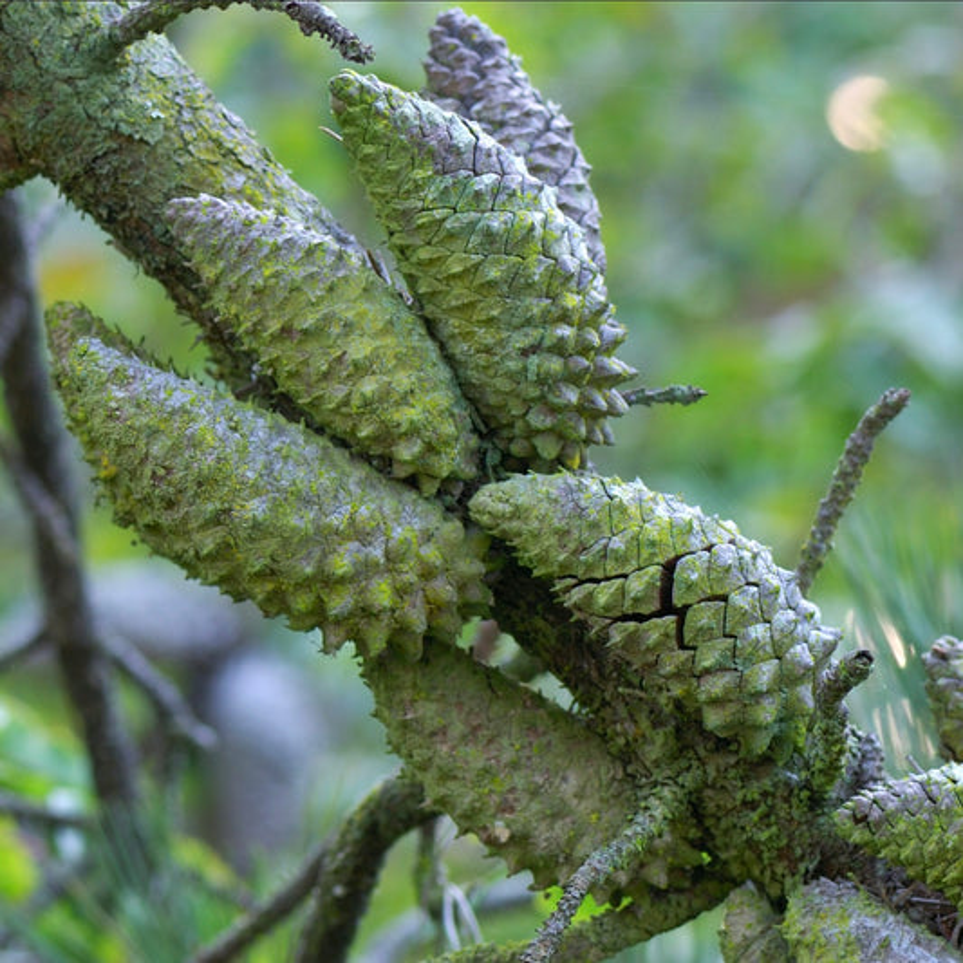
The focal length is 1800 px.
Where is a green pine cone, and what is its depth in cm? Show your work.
Pixel: (264, 501)
Opposite edges: (55, 374), (459, 624)
Size in pixels = sqrt((459 - 55)^2 + (624 - 374)^2) = 475 px
Real size: about 10.6 cm
Distance from the camera = focal length * real size / size in pixels = 1800 * 10.6 / 475 = 40.2 cm
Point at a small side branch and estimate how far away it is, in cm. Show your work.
Pixel: (846, 483)
Opposite edges: (799, 586), (891, 389)
Size in pixels = sqrt((891 - 799)^2 + (586 - 389)^2) = 217 px
Real size: about 5.1 cm
Distance from the camera = focal length * real size / size in pixels = 1800 * 5.1 / 217 = 42.3 cm
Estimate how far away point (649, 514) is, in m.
0.397
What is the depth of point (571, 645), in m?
0.424
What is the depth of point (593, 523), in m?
0.394
